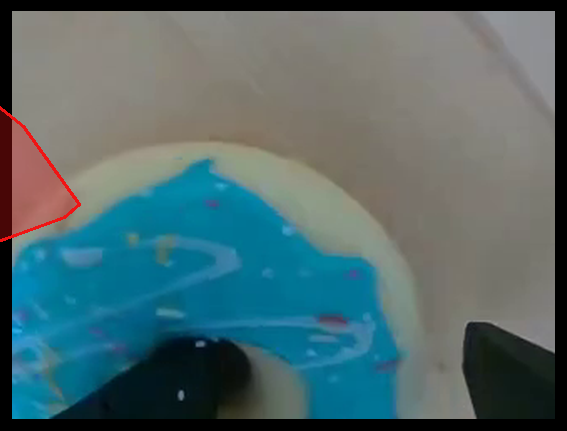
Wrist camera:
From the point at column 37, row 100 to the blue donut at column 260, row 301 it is 5.9 cm.
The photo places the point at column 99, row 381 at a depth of 9.1 cm.
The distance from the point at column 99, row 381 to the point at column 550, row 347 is 9.3 cm.
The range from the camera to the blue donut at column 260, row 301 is 8.9 cm.
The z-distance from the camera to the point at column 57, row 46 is 10.4 cm.
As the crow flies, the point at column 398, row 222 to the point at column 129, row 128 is 5.6 cm.
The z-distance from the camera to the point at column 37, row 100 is 10.6 cm.
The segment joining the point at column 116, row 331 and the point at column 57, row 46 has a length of 5.5 cm.
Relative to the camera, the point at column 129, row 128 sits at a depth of 10.7 cm.
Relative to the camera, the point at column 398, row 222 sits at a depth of 11.0 cm.
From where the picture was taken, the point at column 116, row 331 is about 8.9 cm away.
